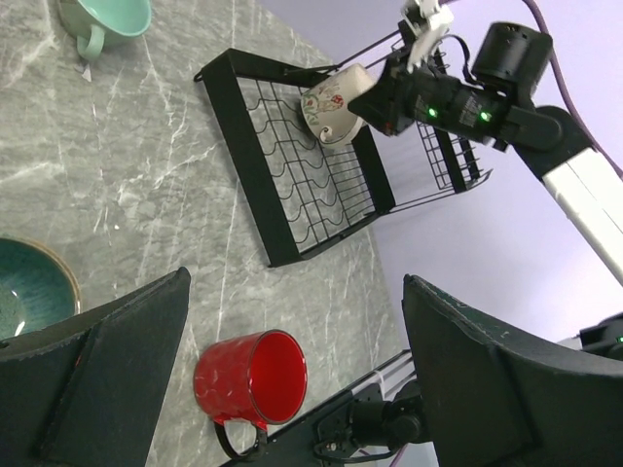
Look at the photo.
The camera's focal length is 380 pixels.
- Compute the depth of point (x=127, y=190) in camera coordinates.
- Point (x=127, y=190) is at a depth of 38.8 centimeters.
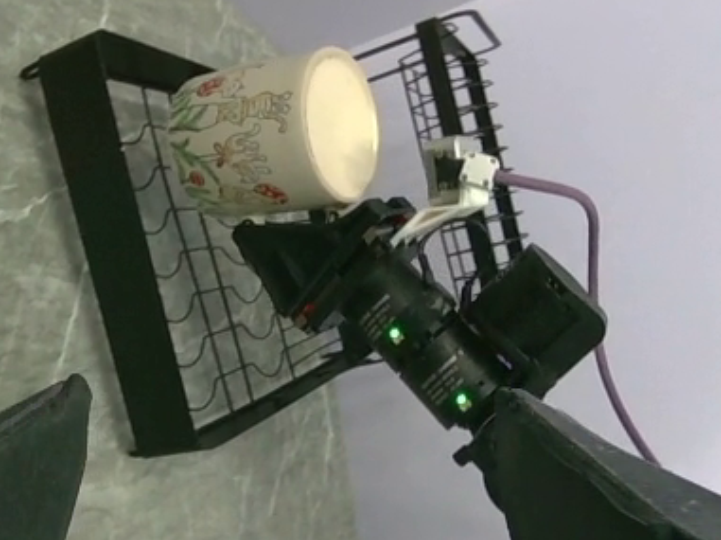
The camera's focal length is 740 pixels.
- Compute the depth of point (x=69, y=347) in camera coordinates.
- Point (x=69, y=347) is at a depth of 47.7 centimeters.
